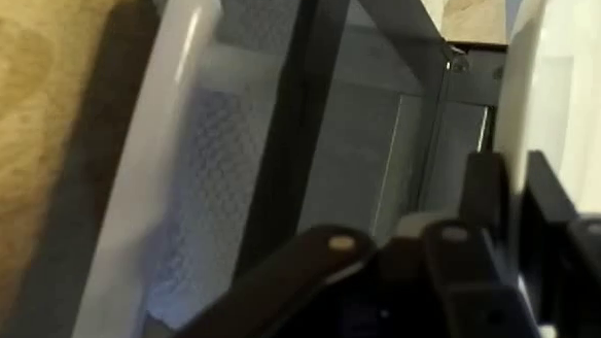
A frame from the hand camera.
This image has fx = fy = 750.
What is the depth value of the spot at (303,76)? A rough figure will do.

20 cm

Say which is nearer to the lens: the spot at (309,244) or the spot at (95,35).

the spot at (309,244)

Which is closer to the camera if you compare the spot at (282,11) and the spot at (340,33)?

the spot at (340,33)

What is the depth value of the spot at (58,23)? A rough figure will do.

21 cm

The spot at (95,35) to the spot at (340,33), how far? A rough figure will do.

7 cm

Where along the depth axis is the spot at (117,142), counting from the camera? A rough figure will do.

23 cm

